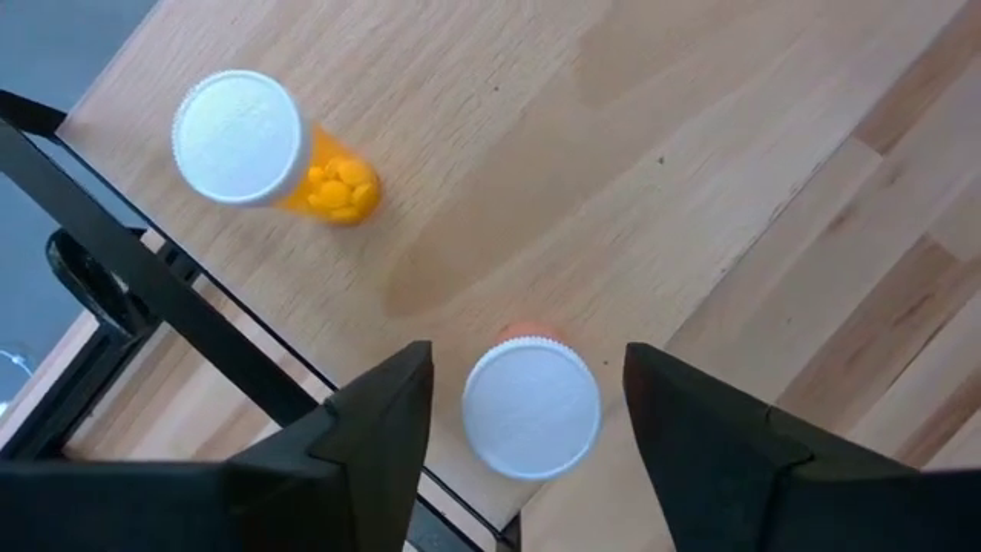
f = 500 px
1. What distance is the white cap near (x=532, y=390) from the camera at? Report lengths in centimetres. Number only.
9.4
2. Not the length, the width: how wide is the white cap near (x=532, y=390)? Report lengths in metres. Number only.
0.026
